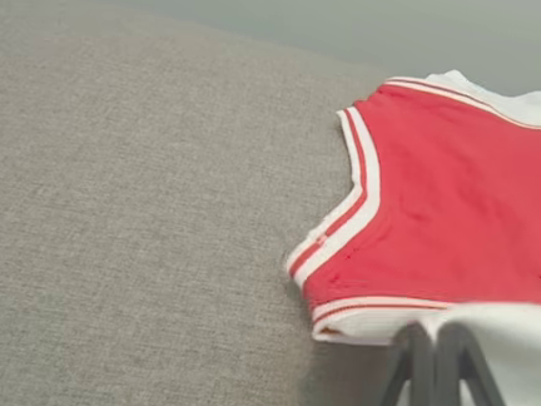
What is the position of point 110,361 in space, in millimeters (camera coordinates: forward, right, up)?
(232, -55, -56)

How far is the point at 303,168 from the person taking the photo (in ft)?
1.10

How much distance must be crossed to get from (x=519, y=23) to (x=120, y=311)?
0.62m

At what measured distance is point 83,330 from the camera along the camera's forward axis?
24.2 cm

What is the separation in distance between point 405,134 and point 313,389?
18.9cm

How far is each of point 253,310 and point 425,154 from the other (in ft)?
0.49

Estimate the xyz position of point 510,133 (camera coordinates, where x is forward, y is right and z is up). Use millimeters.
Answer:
(384, 154, 49)

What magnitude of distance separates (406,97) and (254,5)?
0.40 meters

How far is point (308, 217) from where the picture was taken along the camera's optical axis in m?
0.30

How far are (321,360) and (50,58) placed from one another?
26.4cm

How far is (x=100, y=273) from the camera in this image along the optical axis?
26.5 centimetres

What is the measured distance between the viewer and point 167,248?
0.911 ft

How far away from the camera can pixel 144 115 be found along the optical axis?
1.193ft

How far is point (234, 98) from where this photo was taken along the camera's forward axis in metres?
0.39

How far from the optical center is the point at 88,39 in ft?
1.45

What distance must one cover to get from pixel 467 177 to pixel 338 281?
12.2 centimetres

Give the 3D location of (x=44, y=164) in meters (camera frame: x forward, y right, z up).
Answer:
(0.319, -0.098, 0.016)

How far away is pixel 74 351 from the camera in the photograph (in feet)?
0.77
